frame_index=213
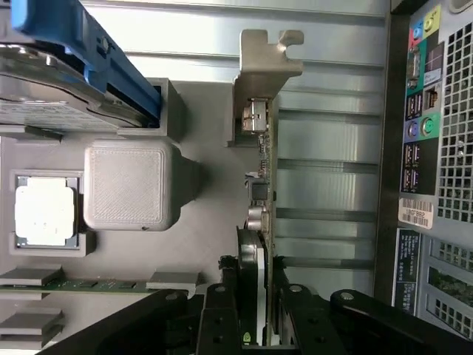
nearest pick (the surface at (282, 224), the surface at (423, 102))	The surface at (423, 102)
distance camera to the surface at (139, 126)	19 centimeters
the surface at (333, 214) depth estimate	23 centimeters
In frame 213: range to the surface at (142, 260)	23 centimeters
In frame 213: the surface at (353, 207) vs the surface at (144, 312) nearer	The surface at (144, 312)
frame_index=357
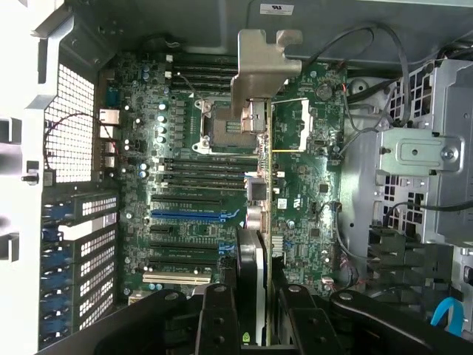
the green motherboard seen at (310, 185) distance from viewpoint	38 centimeters
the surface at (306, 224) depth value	38 centimeters
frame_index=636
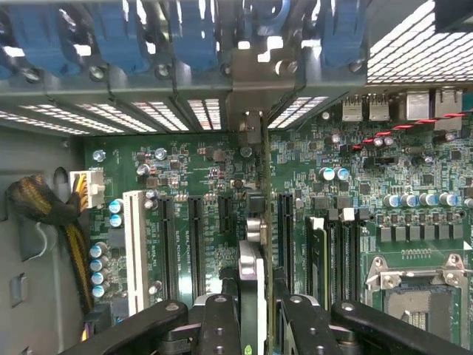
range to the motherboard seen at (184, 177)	20 centimeters
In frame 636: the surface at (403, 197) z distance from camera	20 centimeters
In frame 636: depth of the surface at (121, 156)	20 centimeters
